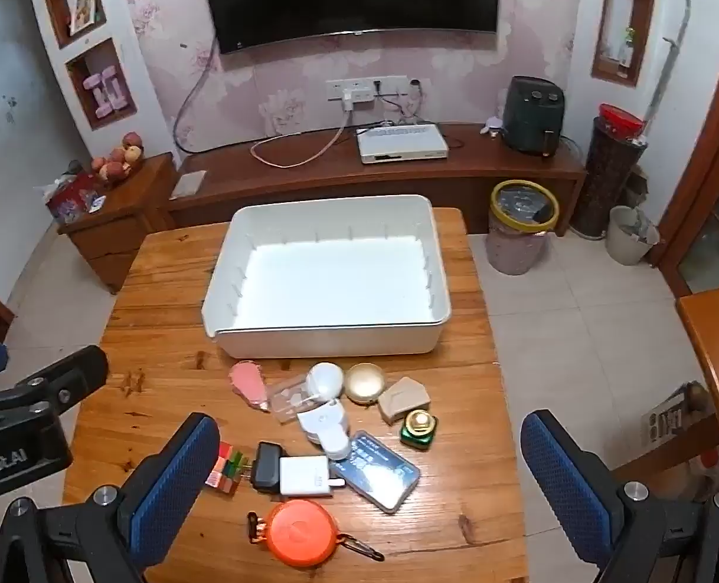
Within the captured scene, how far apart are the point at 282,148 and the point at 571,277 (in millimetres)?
1337

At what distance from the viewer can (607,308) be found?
1.246 meters

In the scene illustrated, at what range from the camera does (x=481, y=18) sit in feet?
3.427

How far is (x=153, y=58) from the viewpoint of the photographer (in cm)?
112.5

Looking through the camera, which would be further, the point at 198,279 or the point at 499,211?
the point at 499,211

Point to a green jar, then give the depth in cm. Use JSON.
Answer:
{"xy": [418, 428], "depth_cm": 36.9}

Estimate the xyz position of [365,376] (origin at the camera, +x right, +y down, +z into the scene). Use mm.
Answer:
(7, 106, 447)

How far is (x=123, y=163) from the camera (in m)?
1.218

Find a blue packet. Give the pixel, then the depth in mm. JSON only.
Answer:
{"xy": [378, 470], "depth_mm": 355}

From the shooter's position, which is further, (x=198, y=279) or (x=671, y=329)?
(x=671, y=329)

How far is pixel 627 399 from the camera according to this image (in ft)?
3.282

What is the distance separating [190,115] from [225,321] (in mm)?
1345

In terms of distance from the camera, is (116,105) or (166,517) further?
(116,105)

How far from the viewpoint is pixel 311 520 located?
321mm

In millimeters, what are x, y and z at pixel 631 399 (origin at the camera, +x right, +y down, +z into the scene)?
(977, 377, 999)

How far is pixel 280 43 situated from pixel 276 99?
261 mm

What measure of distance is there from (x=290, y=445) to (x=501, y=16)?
159.9 cm

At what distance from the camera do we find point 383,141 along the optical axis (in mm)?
1317

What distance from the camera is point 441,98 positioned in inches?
54.94
